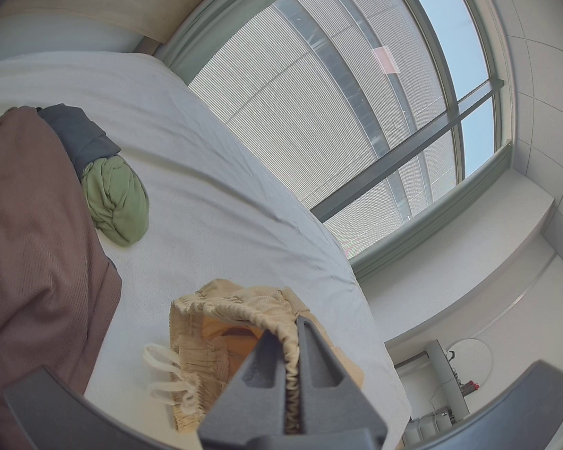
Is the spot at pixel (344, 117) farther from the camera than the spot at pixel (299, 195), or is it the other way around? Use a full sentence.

Of the spot at pixel (344, 117) and the spot at pixel (299, 195), the more remote from the camera is the spot at pixel (299, 195).

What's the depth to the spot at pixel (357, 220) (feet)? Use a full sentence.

The camera sees the spot at pixel (357, 220) at a depth of 5.3 feet.

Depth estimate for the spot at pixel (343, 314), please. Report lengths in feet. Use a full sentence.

The photo places the spot at pixel (343, 314) at a depth of 2.1 feet.

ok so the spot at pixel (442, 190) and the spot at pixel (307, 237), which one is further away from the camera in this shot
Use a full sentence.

Comparing the spot at pixel (442, 190) with the spot at pixel (307, 237), the object at greater depth is the spot at pixel (442, 190).

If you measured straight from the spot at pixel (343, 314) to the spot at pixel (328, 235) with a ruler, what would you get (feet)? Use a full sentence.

The spot at pixel (328, 235) lies at a distance from the spot at pixel (343, 314) of about 2.7 feet.

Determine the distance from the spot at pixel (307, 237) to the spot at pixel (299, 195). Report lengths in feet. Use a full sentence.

Measured in 3D, the distance from the spot at pixel (307, 237) to the spot at pixel (299, 195) is 2.2 feet.

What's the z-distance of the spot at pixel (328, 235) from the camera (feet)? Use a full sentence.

In camera coordinates, the spot at pixel (328, 235) has a depth of 4.6 feet.

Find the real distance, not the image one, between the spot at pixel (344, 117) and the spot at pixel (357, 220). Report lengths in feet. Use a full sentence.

The straight-line distance between the spot at pixel (344, 117) and the spot at pixel (357, 220) is 3.0 feet.

